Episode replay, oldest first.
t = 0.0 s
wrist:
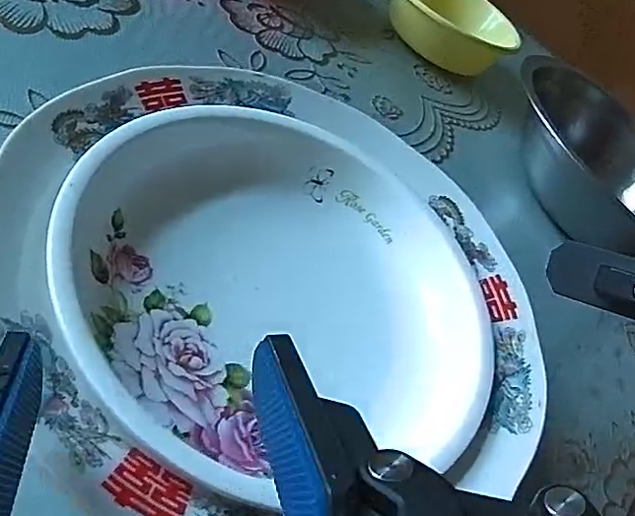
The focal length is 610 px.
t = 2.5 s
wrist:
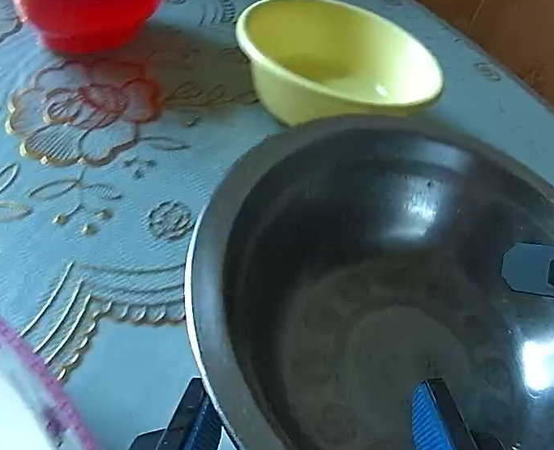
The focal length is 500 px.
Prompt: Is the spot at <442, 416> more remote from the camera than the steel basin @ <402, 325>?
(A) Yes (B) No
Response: B

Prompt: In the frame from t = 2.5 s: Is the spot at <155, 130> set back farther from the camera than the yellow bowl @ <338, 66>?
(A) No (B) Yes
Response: A

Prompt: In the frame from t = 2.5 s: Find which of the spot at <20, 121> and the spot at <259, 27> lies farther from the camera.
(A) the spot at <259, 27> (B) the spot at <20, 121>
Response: A

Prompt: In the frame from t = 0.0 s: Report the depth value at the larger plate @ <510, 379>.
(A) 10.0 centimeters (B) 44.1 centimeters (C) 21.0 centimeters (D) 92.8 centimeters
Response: C

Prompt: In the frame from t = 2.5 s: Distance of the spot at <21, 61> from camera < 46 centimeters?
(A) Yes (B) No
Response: A

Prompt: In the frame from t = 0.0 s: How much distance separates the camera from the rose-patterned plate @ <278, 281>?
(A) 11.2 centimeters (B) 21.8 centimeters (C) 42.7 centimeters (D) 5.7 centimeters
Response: B

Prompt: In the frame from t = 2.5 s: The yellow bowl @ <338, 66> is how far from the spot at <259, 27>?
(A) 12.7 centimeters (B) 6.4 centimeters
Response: B

